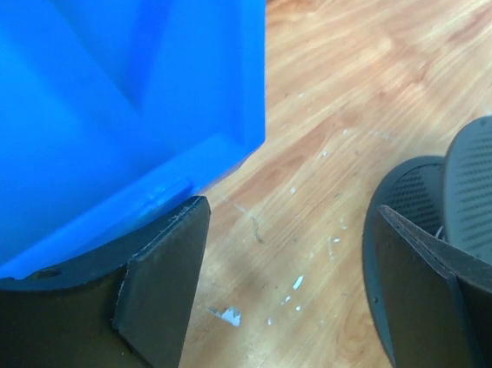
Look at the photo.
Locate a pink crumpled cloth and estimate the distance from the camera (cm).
No pink crumpled cloth in view, so I can't say.

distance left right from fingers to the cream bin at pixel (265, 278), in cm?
This photo doesn't show any cream bin.

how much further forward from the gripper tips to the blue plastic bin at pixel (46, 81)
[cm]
Around 6.5 cm to go.

